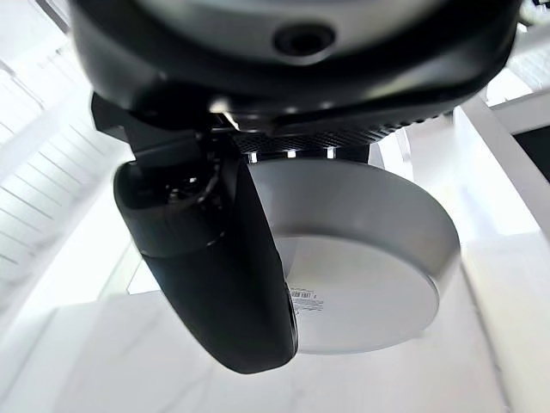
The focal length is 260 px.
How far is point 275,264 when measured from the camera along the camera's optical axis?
7.3 cm

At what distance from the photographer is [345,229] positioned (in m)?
0.11

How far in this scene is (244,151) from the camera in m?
0.10

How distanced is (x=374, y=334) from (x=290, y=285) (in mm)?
71

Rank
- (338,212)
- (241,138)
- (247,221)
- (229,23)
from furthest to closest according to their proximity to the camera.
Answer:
(338,212)
(241,138)
(247,221)
(229,23)

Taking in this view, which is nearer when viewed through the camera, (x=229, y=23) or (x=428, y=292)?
(x=229, y=23)

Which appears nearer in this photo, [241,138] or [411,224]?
[241,138]

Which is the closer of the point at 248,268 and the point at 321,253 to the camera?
the point at 248,268

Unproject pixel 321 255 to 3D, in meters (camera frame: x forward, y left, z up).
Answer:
(0.120, -0.022, -0.019)

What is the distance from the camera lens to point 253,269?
0.06 meters

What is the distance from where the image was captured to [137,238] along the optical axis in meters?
0.06

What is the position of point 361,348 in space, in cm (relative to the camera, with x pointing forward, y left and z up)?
(17.6, -5.9, -9.0)

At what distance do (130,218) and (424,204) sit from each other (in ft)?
0.41

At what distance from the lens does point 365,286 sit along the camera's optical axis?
0.13 metres

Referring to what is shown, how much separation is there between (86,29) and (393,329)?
18.2cm

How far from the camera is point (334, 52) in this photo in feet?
0.14

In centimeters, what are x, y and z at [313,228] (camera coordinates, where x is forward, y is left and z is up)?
(11.5, -1.7, -0.6)

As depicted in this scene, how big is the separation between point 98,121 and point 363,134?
0.230 ft

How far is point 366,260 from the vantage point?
0.12 metres

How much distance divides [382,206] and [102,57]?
11.1 centimetres

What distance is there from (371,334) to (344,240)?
0.279ft

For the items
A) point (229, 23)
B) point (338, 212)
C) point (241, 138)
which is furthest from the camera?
point (338, 212)

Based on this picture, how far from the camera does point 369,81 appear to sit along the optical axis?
4.7 centimetres
